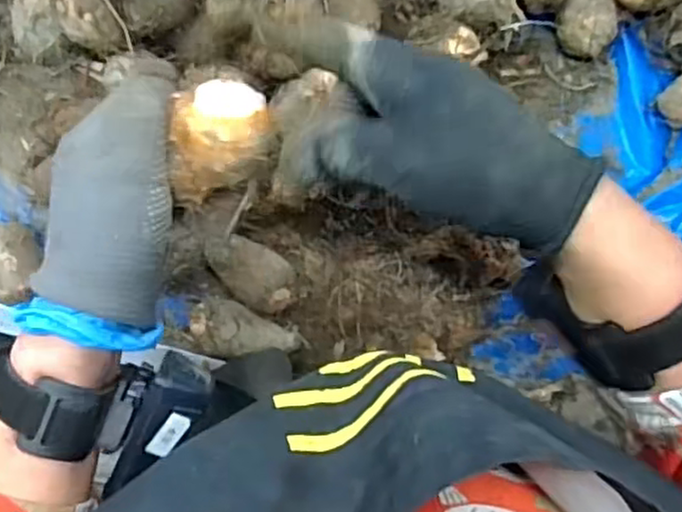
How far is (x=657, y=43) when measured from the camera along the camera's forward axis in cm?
51.5

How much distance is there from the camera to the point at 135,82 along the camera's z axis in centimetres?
30.0

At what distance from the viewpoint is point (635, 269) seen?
29.7cm

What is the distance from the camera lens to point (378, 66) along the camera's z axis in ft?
1.012

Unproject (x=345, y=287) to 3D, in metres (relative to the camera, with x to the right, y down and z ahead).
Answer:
(0.001, 0.021, 0.487)

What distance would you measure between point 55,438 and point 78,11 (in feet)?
0.895

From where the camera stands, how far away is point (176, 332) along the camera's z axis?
19.41 inches

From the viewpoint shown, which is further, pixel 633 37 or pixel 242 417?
pixel 633 37

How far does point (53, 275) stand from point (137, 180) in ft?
0.177

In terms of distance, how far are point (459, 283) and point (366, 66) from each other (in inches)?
8.49

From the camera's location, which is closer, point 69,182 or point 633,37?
point 69,182

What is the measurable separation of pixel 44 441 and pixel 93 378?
0.108ft

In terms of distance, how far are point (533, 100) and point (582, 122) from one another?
38 millimetres

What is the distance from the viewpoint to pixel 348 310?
0.480 metres

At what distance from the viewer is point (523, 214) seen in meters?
0.294

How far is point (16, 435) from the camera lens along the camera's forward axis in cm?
29.9

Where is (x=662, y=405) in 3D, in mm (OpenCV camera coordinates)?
(135, 63, 318)

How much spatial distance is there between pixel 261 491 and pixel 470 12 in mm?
326

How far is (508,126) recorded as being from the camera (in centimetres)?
30.1

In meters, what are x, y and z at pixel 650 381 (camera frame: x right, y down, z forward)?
(0.132, 0.053, 0.322)
